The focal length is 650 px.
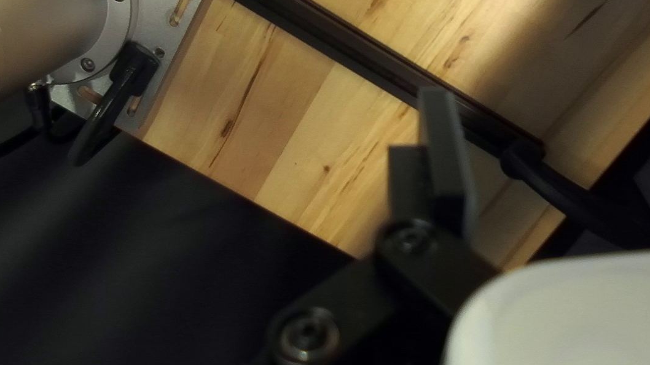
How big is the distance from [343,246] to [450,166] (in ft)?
1.230

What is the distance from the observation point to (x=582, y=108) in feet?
1.330

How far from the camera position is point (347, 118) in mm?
436

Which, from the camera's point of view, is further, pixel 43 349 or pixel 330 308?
pixel 43 349

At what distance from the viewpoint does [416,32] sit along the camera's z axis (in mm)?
401

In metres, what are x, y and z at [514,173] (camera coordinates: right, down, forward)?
(0.118, -0.006, 0.399)

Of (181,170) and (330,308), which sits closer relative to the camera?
(330,308)

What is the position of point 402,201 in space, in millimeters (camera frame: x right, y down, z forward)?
(14, 3, 119)

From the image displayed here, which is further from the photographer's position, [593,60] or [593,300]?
[593,60]

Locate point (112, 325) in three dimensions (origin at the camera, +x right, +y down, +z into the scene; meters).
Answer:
(-0.137, 0.092, 0.443)

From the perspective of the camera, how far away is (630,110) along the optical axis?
1.313 feet

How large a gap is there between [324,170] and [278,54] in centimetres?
8.8

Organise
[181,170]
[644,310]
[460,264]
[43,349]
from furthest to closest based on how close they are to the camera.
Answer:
1. [181,170]
2. [43,349]
3. [460,264]
4. [644,310]

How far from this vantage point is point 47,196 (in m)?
0.488

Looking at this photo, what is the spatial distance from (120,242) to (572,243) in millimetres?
318

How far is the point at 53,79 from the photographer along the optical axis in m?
0.443

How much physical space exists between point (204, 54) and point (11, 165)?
0.587 feet

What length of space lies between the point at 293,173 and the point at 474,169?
12.6cm

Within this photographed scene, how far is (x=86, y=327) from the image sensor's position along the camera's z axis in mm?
439

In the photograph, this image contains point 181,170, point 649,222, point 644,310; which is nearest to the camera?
point 644,310

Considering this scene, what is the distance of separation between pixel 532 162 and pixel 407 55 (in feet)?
0.340

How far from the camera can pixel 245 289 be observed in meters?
0.476

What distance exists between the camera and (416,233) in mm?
104
